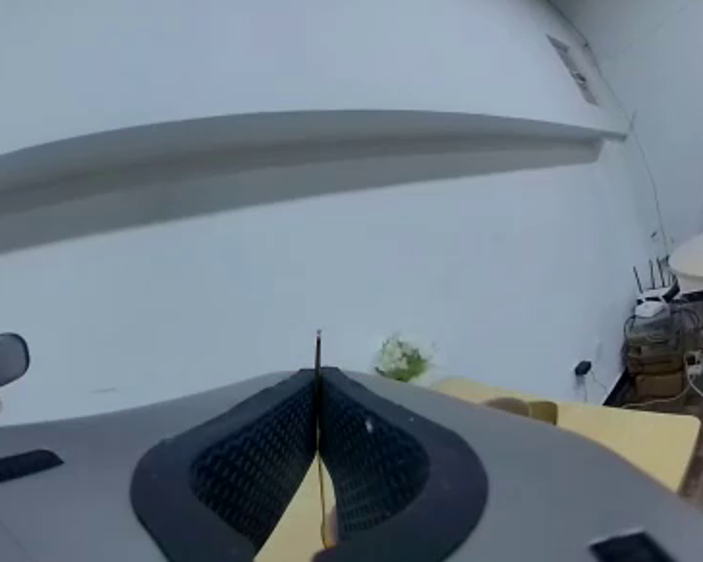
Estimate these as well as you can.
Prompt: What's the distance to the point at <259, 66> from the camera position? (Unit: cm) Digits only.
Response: 50.1

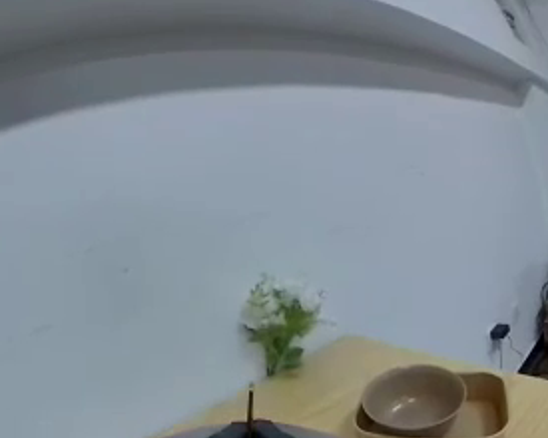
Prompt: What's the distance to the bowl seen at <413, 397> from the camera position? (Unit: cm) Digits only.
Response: 30.9

